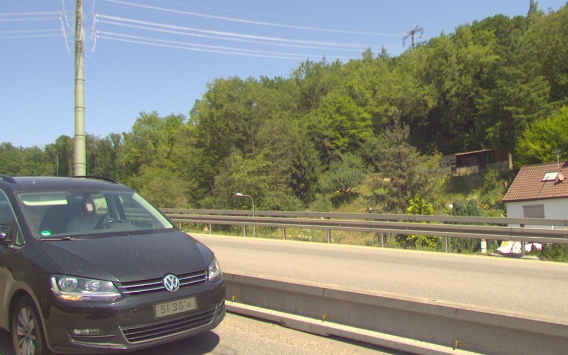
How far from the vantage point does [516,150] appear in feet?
185

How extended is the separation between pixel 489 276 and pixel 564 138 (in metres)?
42.6

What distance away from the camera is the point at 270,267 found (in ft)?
34.1

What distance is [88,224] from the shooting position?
22.8 feet

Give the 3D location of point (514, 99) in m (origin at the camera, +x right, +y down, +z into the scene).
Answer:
(25.71, -8.38, 54.62)

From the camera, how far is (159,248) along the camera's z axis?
216 inches

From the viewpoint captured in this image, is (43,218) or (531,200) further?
(531,200)

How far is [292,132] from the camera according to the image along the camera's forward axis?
75200mm

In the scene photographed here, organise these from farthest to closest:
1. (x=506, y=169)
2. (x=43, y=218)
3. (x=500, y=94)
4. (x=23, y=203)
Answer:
(x=506, y=169), (x=500, y=94), (x=43, y=218), (x=23, y=203)

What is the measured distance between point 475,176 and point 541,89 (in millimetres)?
12778

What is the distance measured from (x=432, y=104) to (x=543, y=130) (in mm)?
24868

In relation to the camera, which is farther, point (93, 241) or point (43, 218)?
point (43, 218)

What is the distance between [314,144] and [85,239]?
69.8 m

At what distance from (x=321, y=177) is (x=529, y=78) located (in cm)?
3329

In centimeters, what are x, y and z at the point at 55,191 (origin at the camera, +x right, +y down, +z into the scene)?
(-272, 17, 617)

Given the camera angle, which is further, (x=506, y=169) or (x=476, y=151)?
(x=476, y=151)

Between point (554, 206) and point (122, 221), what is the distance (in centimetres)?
3809

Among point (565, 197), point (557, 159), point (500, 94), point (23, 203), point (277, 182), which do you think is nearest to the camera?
point (23, 203)

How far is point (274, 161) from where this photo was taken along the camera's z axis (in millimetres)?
72623

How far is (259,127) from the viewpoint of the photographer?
264ft

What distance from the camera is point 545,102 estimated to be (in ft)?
184

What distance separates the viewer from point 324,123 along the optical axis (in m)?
79.9

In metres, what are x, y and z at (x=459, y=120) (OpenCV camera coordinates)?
(25.51, -8.12, 71.70)
